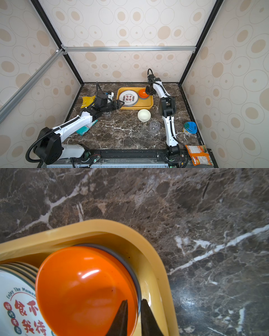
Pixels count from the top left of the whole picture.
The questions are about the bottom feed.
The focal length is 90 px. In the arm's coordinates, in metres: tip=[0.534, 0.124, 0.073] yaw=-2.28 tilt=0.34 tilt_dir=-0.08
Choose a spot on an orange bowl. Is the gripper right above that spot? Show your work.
Orange bowl: at (81, 284)
Where the gripper would land: (133, 305)
Offset right in the picture ≈ -0.071 m
Offset up in the picture ≈ 0.006 m
Picture right, in the arm's axes = (cos(yaw), sin(yaw)) = (cos(-2.28), sin(-2.28)) = (-0.651, -0.759)
Picture up, in the arm's axes = (-sin(yaw), cos(yaw)) = (0.759, -0.651)
Move = offset right · picture right + offset up · picture up = -0.071 · (-0.651, -0.759) + 0.006 · (0.759, -0.651) = (0.051, 0.050) m
Target = tip + move = (0.534, 0.124) + (0.051, 0.050) = (0.585, 0.174) m
Length of the move = √(0.051² + 0.050²) = 0.071 m
Lined up (within 0.02 m)? 0.071 ≥ 0.02, so no
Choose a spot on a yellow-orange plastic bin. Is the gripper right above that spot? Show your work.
Yellow-orange plastic bin: at (101, 226)
Where the gripper would land: (133, 305)
Offset right in the picture ≈ -0.018 m
Offset up in the picture ≈ 0.072 m
Picture right, in the arm's axes = (cos(yaw), sin(yaw)) = (cos(-2.28), sin(-2.28)) = (-0.651, -0.759)
Picture up, in the arm's axes = (-sin(yaw), cos(yaw)) = (0.759, -0.651)
Move = offset right · picture right + offset up · picture up = -0.018 · (-0.651, -0.759) + 0.072 · (0.759, -0.651) = (0.066, -0.033) m
Target = tip + move = (0.534, 0.124) + (0.066, -0.033) = (0.600, 0.091) m
Length of the move = √(0.066² + (-0.033)²) = 0.074 m
Lined up (within 0.02 m)? 0.074 ≥ 0.02, so no
